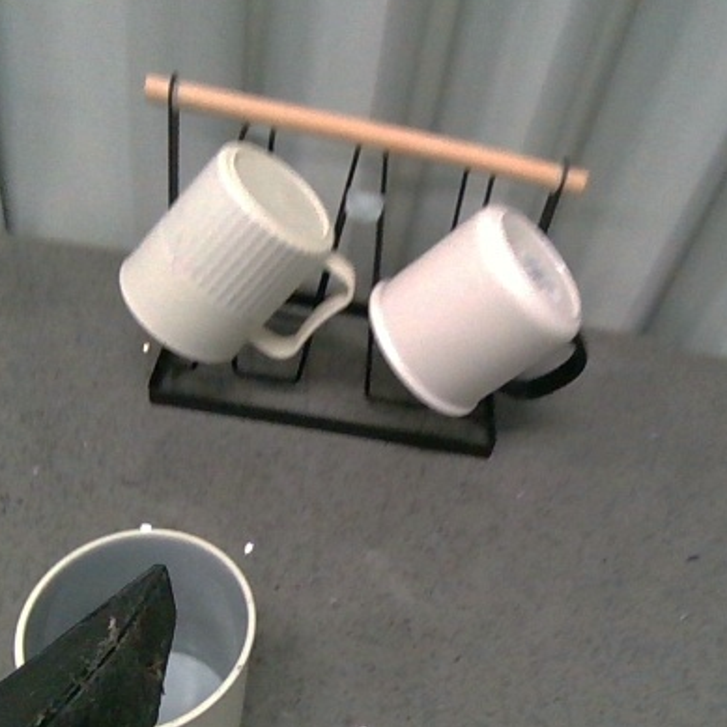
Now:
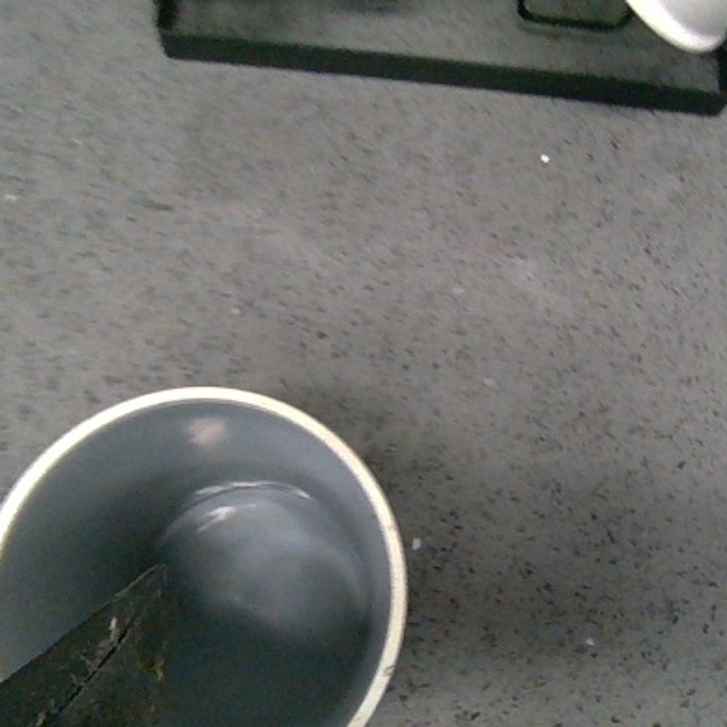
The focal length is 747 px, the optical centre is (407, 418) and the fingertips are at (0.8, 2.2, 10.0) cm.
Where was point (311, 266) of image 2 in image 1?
[223, 524]
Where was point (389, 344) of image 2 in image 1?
[268, 573]
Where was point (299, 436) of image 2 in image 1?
[219, 582]
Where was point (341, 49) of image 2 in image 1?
[257, 406]
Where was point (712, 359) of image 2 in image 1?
[480, 595]
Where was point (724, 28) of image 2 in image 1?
[471, 404]
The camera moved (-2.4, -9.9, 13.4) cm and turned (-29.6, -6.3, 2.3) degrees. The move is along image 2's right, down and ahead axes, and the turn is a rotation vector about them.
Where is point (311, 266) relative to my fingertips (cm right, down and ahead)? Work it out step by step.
Match in image 1: (223, 524)
Lens distortion: small
With the camera's turn undone = (223, 524) rotated by (29.6, 6.3, -2.3) degrees = (298, 131)
Parallax in y = 131 - 266 = -135 px
Pixels from centre = 131 - 418 = -287 px
Depth = (focal length * move down - pixels from centre * move ahead) / parallax = (747 * (-9.9) - (-287) * 13.4) / (-135) = (-7395.3 - (-3845.8)) / (-135) = -3549.5 / (-135) = 26.3 cm
Right of the camera = (x - centre x) * depth / focal length = (311 - 407) * 26.3 / 747 = -3.4 cm
Down from the camera = (y - centre y) * depth / focal length = (266 - 418) * 26.3 / 747 = -5.4 cm
Offset = (right, down, depth) - fingertips = (-3.4, -5.4, 26.3) - (0.8, 2.2, 10.0) = (-4.2, -7.6, 16.3) cm
Between the fingers? no
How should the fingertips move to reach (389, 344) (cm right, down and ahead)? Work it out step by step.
Match in image 1: (268, 573)
Lens distortion: small
With the camera's turn undone = (268, 573) rotated by (29.6, 6.3, -2.3) degrees = (349, 181)
Parallax in y = 181 - 344 = -163 px
Pixels from centre = 181 - 418 = -237 px
Depth = (focal length * move down - pixels from centre * move ahead) / parallax = (747 * (-9.9) - (-237) * 13.4) / (-163) = (-7395.3 - (-3175.8)) / (-163) = -4219.5 / (-163) = 25.9 cm
Right of the camera = (x - centre x) * depth / focal length = (389 - 407) * 25.9 / 747 = -0.6 cm
Down from the camera = (y - centre y) * depth / focal length = (344 - 418) * 25.9 / 747 = -2.6 cm
Offset = (right, down, depth) - fingertips = (-0.6, -2.6, 25.9) - (0.8, 2.2, 10.0) = (-1.4, -4.8, 15.9) cm
Between the fingers? no
